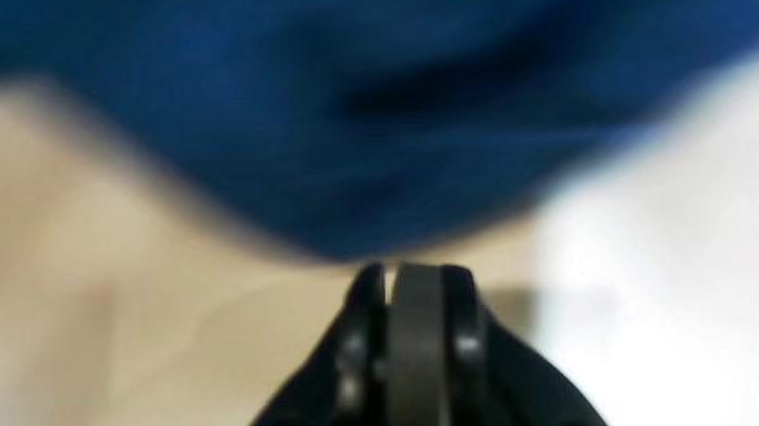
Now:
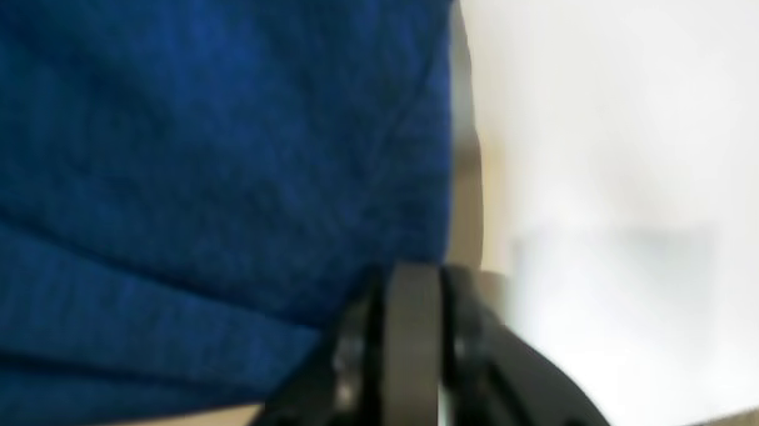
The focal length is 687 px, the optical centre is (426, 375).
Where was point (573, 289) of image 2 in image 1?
out of view
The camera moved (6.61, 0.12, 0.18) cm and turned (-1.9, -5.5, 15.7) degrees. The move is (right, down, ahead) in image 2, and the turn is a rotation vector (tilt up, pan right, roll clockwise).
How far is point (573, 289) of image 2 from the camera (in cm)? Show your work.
Match in image 1: out of view, so can't triangulate
Estimated depth ≈ 14.3 cm
